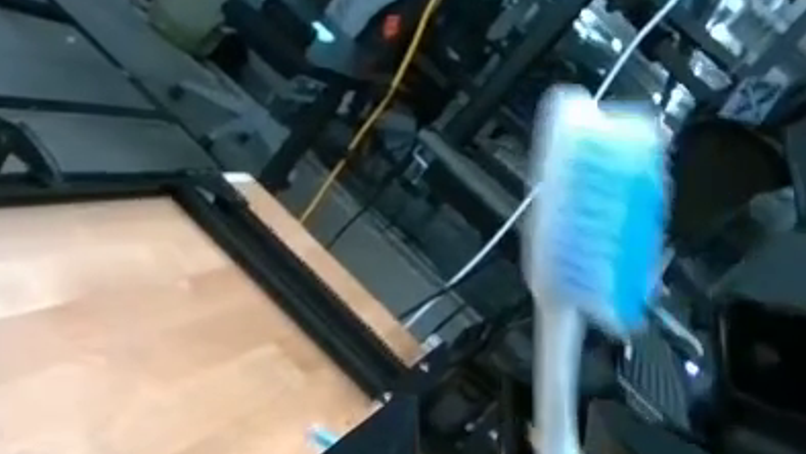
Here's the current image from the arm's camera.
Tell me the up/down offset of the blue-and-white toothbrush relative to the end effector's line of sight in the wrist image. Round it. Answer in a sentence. On the wrist cam picture, the blue-and-white toothbrush is away from where the fingers aim, vertically, by 0.04 m up.
